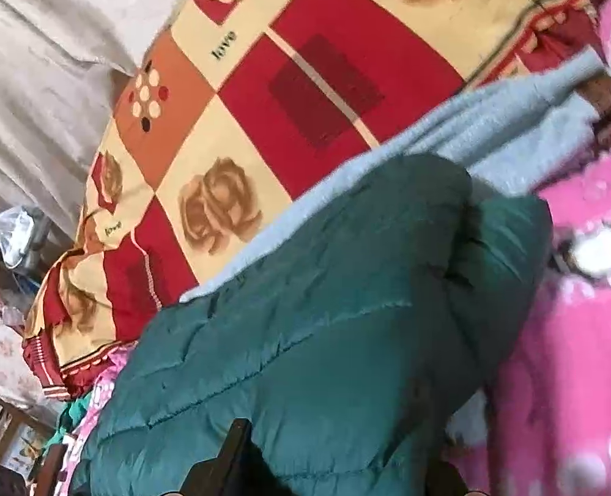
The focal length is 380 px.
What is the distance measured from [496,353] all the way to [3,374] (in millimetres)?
1954

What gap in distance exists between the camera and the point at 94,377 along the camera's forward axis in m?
0.702

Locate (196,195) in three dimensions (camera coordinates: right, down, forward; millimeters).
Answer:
(-182, -94, 620)

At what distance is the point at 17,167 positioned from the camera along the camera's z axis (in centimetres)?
108.6

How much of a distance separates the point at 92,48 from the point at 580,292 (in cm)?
100.1

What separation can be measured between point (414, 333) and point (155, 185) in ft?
2.248

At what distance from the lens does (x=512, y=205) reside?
15.6 centimetres

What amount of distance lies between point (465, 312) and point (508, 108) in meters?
0.245

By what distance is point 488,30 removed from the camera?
305mm

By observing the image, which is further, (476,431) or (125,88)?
(125,88)

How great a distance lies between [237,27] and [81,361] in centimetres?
71.9

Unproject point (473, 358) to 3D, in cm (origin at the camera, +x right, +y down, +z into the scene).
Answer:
(5.6, 3.5, 11.3)

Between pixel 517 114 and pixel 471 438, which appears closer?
pixel 471 438

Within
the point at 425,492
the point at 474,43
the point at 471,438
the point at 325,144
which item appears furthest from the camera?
the point at 325,144

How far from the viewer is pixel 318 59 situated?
44.1 cm

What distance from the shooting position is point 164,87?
0.612m

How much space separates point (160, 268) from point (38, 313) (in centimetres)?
37.9

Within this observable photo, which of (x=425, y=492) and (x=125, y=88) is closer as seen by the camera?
(x=425, y=492)

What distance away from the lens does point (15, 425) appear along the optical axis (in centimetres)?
117.5

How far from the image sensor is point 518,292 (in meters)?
0.128

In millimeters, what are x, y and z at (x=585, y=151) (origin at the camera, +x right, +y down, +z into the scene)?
(194, -82, 211)

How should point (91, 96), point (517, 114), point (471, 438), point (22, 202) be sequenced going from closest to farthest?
point (471, 438), point (517, 114), point (91, 96), point (22, 202)

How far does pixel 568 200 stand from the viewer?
0.669 ft
